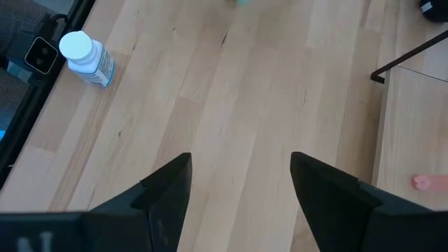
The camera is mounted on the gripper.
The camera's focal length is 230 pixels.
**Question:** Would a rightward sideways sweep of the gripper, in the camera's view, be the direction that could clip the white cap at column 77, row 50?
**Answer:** No

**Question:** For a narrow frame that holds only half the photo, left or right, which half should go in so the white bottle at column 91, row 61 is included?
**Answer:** Left

